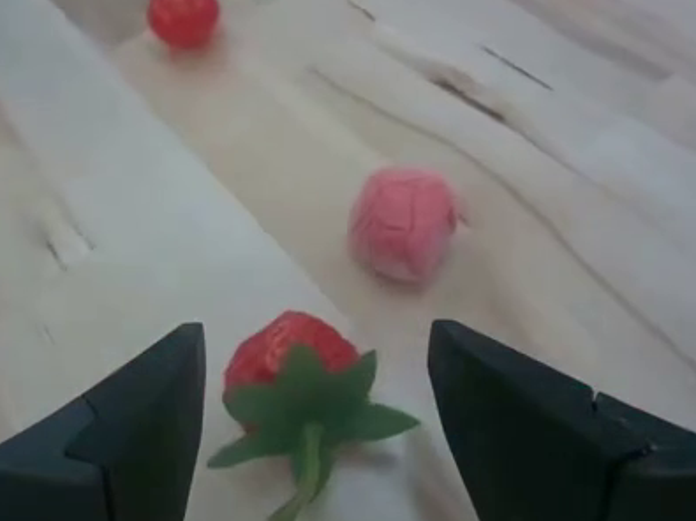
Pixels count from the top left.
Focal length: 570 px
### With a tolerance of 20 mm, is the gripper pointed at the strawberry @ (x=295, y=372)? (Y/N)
Y

